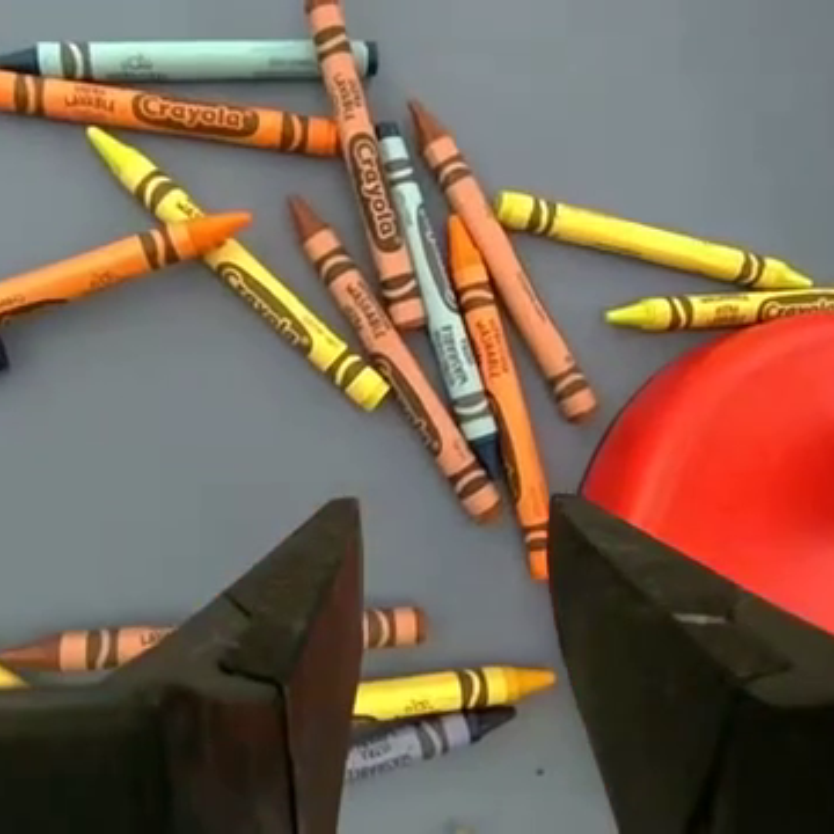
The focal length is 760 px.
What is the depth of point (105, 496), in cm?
16.9
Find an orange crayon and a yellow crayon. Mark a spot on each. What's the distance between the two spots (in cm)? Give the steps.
Orange crayon: at (441, 151), depth ≈ 18.8 cm
Yellow crayon: at (571, 223), depth ≈ 19.3 cm
Difference in the image plane ≈ 3.7 cm
Depth difference = 19.3 - 18.8 = 0.5 cm
Distance = √(difference in the image plane² + depth difference²) = √(3.7² + 0.5²) = 3.7 cm
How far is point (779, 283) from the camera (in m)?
0.204
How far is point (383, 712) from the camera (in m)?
0.169
